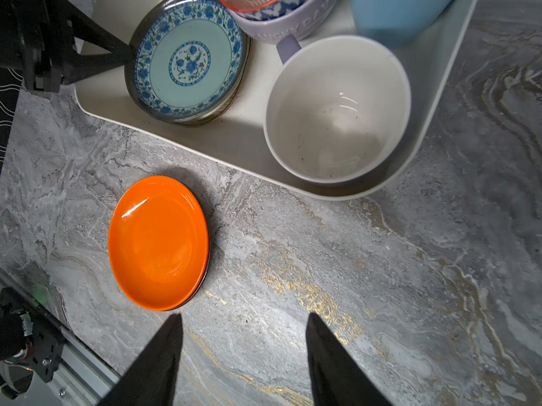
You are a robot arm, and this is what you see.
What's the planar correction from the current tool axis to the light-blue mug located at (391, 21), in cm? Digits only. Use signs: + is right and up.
11.5, 12.1

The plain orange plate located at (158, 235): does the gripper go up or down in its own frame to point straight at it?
down

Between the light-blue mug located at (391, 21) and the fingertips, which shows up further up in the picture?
the light-blue mug located at (391, 21)

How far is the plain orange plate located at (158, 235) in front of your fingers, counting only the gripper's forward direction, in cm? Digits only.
18.5

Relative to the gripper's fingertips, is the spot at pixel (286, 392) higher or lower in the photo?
lower

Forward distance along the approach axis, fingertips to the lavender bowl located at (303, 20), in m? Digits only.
0.175

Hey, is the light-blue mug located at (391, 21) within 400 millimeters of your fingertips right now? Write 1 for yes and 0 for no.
1

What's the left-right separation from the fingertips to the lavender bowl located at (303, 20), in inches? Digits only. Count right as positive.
2.1

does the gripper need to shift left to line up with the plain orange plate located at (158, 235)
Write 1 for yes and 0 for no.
1

